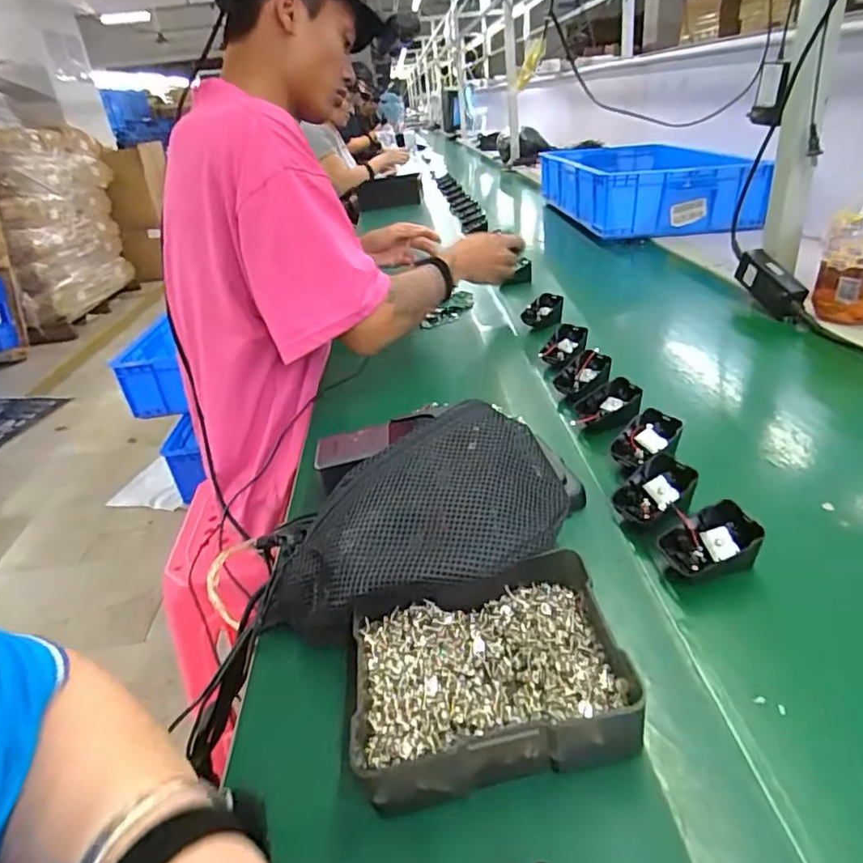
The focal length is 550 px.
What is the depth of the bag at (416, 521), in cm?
39.9
